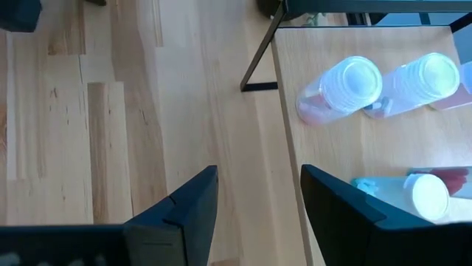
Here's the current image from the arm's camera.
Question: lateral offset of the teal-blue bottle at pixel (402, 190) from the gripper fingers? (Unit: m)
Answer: right: 0.089 m

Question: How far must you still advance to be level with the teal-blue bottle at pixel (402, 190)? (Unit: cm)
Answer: approximately 2.9 cm

